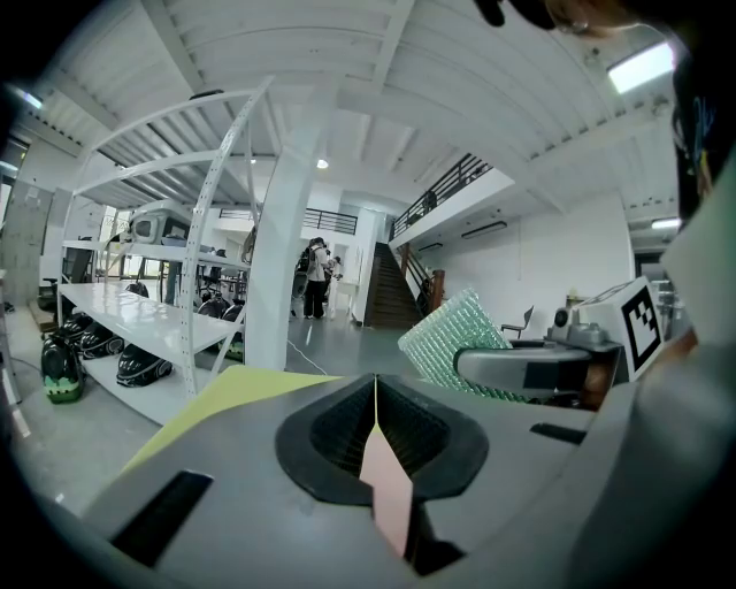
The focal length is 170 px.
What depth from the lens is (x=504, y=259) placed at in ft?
10.080

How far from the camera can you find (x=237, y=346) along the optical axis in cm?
106.4

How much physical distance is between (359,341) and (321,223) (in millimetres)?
5402

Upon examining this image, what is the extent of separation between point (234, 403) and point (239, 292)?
4.803m

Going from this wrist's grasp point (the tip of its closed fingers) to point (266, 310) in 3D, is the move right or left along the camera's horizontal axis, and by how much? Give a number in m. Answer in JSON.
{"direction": "left", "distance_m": 0.653}

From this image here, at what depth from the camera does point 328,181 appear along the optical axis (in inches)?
238.35

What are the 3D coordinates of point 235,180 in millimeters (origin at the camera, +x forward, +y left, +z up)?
(661, 712, 579)

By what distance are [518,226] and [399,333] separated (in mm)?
3208

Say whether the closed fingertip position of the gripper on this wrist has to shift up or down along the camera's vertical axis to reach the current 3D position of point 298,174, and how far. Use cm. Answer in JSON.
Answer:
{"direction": "up", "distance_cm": 81.2}

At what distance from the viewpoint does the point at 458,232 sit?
4.157 metres

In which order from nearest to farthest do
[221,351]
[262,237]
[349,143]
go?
[221,351], [262,237], [349,143]

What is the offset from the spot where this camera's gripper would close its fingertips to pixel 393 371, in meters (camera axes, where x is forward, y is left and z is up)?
(1.439, -0.185, -0.693)

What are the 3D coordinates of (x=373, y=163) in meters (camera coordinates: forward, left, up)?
(5.213, 0.008, 4.441)

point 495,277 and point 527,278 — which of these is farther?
point 495,277

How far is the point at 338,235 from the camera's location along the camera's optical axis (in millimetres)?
6263

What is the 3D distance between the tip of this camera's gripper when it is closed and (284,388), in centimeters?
48.1

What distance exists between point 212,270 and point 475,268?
6490 mm

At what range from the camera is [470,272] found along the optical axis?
153.94 inches

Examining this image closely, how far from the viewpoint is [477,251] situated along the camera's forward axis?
12.352ft

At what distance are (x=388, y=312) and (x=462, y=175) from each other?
337.1 cm

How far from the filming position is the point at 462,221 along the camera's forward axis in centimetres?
367.9

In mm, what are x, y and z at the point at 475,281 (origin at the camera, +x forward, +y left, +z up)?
(3759, -2411, 256)

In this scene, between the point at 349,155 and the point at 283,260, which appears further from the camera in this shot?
the point at 349,155

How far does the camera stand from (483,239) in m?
3.613

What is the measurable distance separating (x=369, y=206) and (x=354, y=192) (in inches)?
33.09

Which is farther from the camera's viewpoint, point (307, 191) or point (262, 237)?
point (307, 191)

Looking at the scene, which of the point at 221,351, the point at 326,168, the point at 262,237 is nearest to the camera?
the point at 221,351
